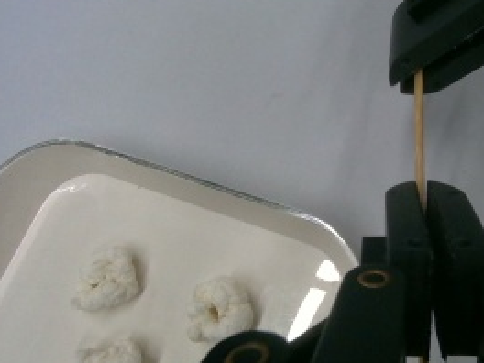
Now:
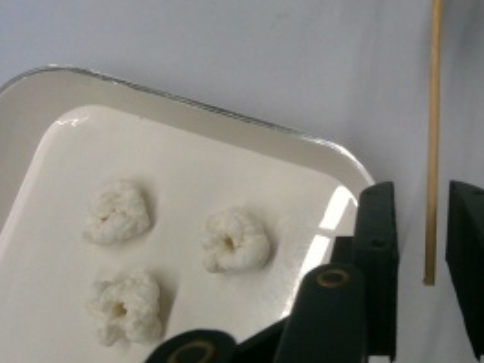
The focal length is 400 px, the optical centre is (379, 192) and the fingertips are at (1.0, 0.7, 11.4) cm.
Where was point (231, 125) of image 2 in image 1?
[224, 199]
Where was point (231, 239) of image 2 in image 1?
[216, 308]
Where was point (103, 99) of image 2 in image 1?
[104, 169]
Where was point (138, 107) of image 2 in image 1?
[137, 177]
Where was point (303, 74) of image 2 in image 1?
[293, 150]
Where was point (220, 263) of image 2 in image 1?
[204, 332]
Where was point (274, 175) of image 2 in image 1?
[261, 245]
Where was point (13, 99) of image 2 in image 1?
[19, 170]
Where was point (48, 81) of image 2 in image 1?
[55, 153]
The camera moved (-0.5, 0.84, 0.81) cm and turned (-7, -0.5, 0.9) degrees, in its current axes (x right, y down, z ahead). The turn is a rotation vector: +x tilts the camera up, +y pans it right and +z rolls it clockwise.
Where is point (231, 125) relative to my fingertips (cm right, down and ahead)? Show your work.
Match in image 1: (224, 199)
Lens distortion: small
With the camera's turn undone = (224, 199) rotated by (7, 0.5, -0.9) degrees = (227, 152)
Parallax in y = 152 - 125 = 27 px
Pixels from centre = 152 - 192 = -40 px
Depth = (focal length * move down - pixels from centre * move ahead) / parallax = (400 * 0.84 - (-40) * 0.81) / 27 = (336 - (-32.4)) / 27 = 368.4 / 27 = 13.6 cm
Right of the camera = (x - centre x) * depth / focal length = (231 - 379) * 13.6 / 400 = -5.0 cm
Down from the camera = (y - centre y) * depth / focal length = (125 - 192) * 13.6 / 400 = -2.3 cm
Offset = (right, down, depth) - fingertips = (-5.0, -2.3, 13.6) - (1.0, 0.7, 11.4) = (-6.0, -3.0, 2.2) cm
Would the fingertips close on that exact spot? no
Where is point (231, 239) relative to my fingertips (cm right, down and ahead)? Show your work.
Match in image 1: (216, 308)
Lens distortion: small
With the camera's turn undone = (216, 308) rotated by (7, 0.5, -0.9) degrees = (226, 259)
Parallax in y = 259 - 239 = 20 px
Pixels from centre = 259 - 192 = 67 px
Depth = (focal length * move down - pixels from centre * move ahead) / parallax = (400 * 0.84 - 67 * 0.81) / 20 = (336 - 54.27) / 20 = 281.73 / 20 = 14.1 cm
Right of the camera = (x - centre x) * depth / focal length = (231 - 379) * 14.1 / 400 = -5.2 cm
Down from the camera = (y - centre y) * depth / focal length = (239 - 192) * 14.1 / 400 = 1.7 cm
Offset = (right, down, depth) - fingertips = (-5.2, 1.7, 14.1) - (1.0, 0.7, 11.4) = (-6.2, 1.0, 2.7) cm
Would the fingertips close on that exact spot? no
